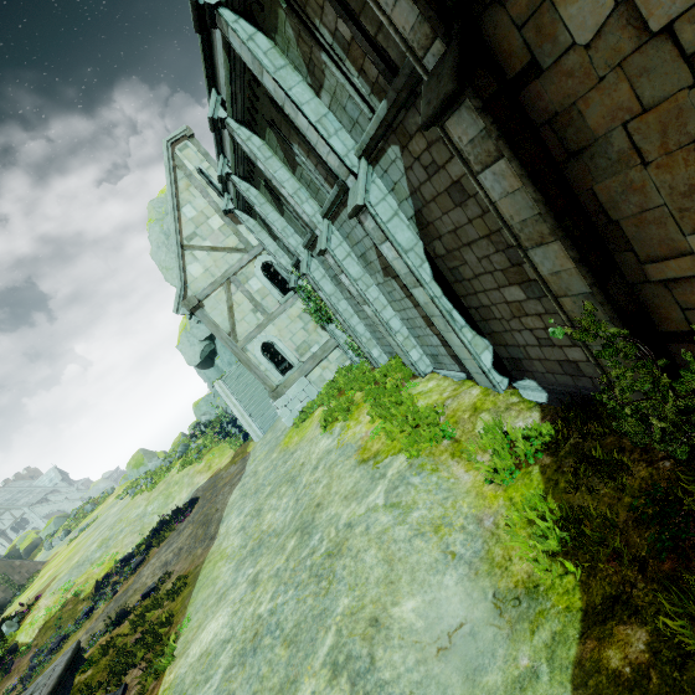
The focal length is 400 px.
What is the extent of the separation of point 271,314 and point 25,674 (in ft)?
63.1

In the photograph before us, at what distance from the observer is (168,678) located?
9.19m

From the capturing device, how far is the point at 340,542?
25.9 ft

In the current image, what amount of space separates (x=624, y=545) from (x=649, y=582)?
1.55 feet

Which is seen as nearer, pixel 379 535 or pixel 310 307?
pixel 379 535

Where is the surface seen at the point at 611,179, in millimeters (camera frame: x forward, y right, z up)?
(4085, 2790, 1785)

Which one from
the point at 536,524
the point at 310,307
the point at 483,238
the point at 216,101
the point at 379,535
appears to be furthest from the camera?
the point at 310,307

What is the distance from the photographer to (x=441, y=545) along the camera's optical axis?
6.42 meters

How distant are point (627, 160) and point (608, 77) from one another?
0.80 meters

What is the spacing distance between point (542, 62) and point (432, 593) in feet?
22.2

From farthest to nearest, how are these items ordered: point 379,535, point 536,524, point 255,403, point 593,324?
point 255,403, point 379,535, point 536,524, point 593,324

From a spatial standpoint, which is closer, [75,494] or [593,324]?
[593,324]

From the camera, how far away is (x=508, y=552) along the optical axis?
5.57m

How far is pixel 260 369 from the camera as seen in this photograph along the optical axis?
61.4 feet

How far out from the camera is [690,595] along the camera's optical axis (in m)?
3.70

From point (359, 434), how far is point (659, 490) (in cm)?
769

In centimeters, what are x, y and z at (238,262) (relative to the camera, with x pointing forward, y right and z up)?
(1841, -505, 398)

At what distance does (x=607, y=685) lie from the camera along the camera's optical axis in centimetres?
375

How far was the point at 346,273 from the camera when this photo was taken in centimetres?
1129

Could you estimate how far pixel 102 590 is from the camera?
66.6 ft

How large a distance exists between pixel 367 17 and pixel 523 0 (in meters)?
2.38

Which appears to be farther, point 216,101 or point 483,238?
point 216,101

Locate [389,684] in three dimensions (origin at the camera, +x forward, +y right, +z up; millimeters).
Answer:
(5081, 517, -4164)
